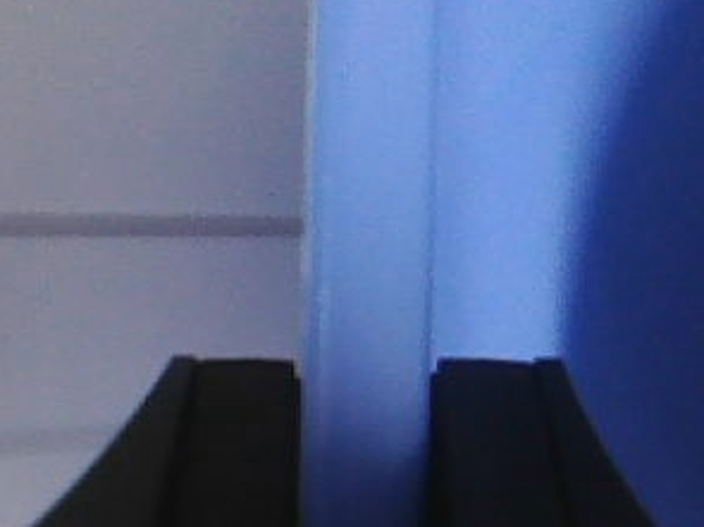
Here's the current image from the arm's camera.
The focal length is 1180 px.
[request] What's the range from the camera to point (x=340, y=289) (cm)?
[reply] 10.2 centimeters
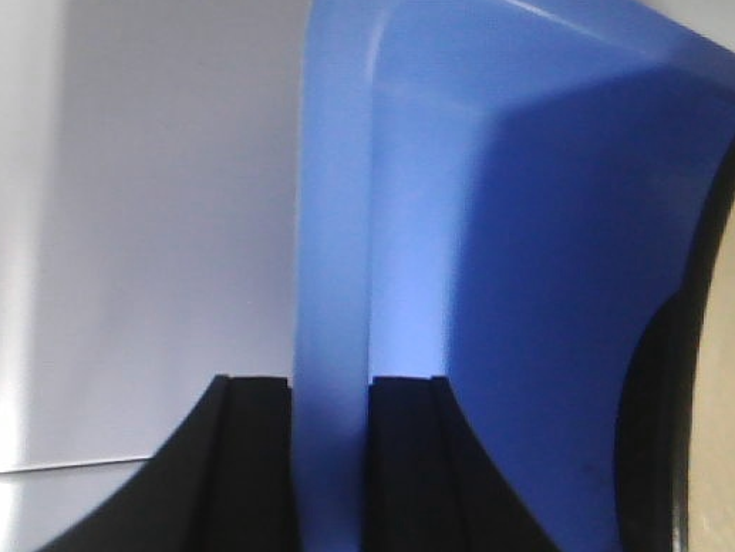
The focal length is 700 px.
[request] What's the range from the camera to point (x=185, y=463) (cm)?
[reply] 8.0 centimeters
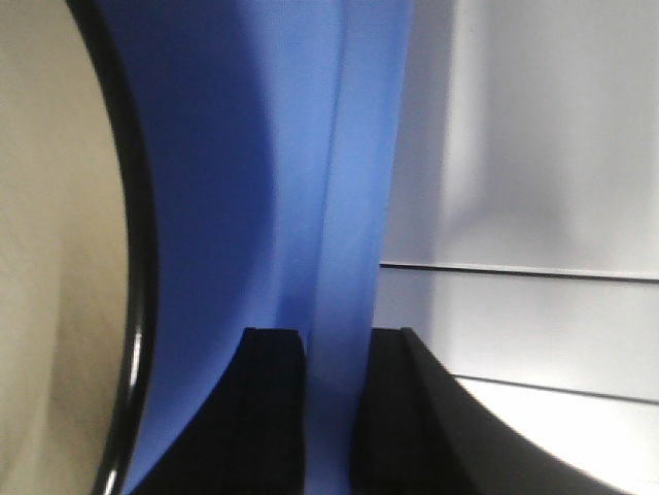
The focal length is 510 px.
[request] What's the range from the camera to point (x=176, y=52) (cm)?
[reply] 15.1 centimeters
